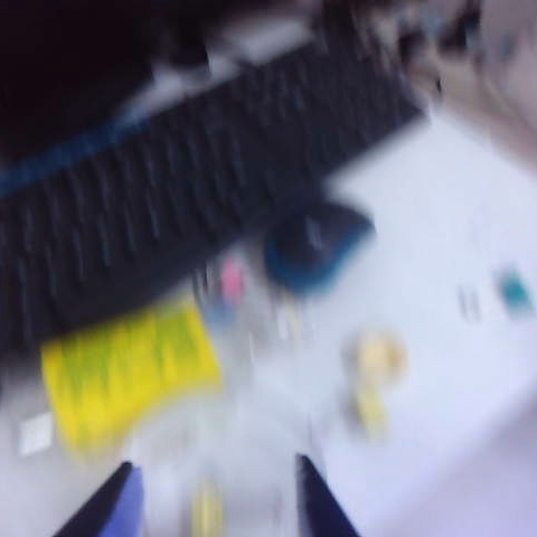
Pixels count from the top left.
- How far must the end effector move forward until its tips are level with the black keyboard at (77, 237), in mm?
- 235 mm
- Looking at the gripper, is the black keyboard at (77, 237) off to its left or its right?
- left
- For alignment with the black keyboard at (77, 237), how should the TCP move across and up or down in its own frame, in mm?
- left: 117 mm, down: 63 mm
